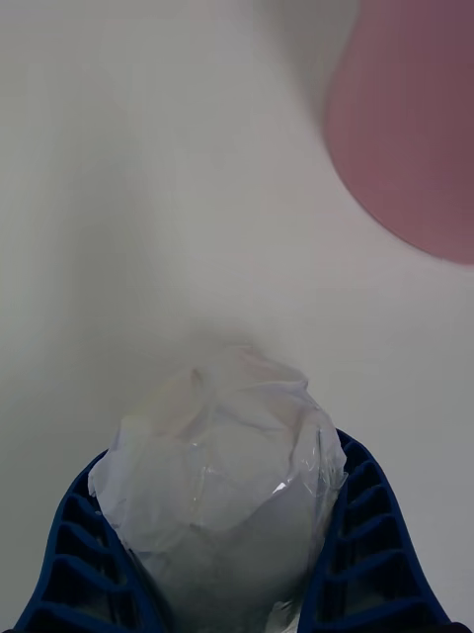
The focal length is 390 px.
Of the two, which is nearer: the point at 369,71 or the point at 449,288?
the point at 369,71

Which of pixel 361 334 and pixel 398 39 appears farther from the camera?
pixel 361 334

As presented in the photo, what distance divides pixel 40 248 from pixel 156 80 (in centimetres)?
10.9

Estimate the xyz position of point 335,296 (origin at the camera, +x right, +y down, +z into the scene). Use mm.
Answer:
(46, -10, 180)

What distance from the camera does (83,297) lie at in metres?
0.173

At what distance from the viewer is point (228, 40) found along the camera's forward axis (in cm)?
21.4

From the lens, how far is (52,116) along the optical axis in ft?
0.641

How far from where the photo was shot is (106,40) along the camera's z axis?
209 mm

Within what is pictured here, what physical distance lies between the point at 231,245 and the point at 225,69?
0.104m

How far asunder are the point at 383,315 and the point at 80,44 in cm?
21.3

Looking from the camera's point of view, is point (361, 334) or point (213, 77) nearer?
point (361, 334)

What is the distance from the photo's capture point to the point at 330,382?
16.9 cm

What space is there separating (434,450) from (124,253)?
0.529 feet

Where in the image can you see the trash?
(222, 476)

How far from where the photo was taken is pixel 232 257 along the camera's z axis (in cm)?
18.2

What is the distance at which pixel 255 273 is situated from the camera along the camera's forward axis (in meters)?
0.181

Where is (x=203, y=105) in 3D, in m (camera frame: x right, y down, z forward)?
(-0.017, -0.112, 0.202)

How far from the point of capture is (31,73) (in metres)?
0.201
